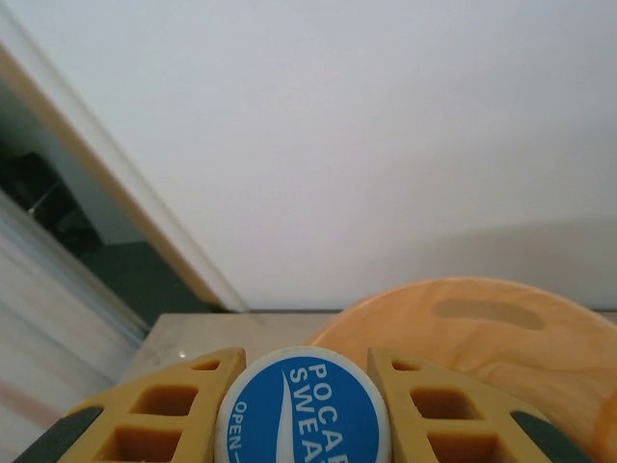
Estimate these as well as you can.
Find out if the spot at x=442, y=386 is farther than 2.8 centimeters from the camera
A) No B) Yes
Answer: B
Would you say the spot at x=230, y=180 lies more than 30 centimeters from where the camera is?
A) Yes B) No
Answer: A
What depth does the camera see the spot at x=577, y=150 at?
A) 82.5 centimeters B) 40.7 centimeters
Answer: B
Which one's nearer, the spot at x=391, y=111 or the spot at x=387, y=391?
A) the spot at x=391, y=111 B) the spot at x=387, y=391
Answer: B
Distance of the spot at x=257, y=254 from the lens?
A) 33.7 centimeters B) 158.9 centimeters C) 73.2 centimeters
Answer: C
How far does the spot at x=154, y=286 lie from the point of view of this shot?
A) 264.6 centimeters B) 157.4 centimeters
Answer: A
